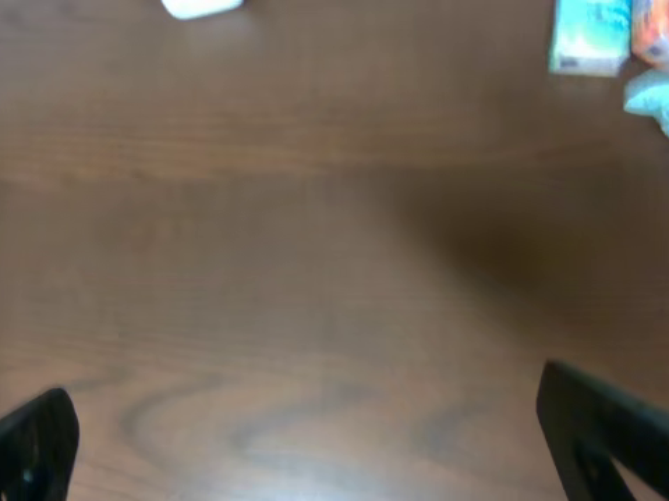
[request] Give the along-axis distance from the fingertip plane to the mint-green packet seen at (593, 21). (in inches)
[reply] 12.9
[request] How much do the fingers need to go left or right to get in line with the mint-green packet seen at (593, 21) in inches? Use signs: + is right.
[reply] 9.3
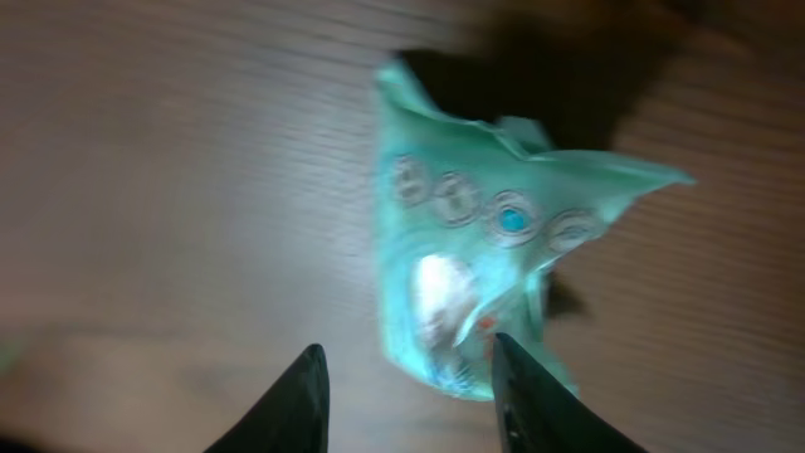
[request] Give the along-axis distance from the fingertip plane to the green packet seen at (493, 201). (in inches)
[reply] 1.0
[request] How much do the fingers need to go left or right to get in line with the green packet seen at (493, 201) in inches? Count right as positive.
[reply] 0.9
